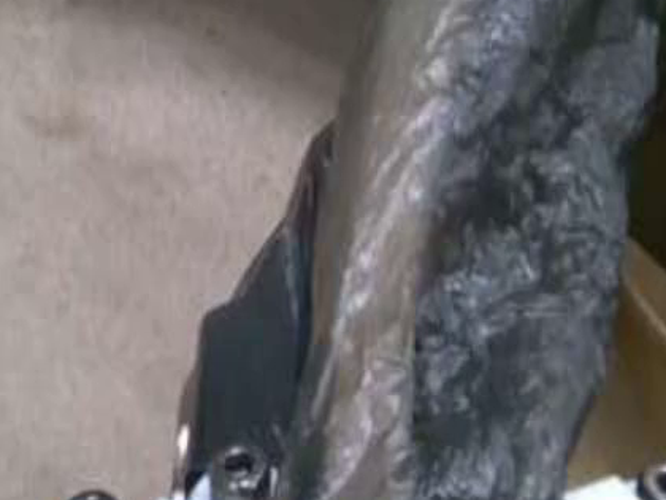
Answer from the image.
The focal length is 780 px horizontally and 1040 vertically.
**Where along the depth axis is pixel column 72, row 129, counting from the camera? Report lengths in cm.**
58.8 centimetres

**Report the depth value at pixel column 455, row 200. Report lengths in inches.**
4.0 inches

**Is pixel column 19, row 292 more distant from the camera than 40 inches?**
Nope

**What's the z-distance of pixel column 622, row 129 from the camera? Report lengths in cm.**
12.1 centimetres

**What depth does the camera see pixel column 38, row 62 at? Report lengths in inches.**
24.4 inches

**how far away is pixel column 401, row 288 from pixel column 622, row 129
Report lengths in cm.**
4.5 centimetres

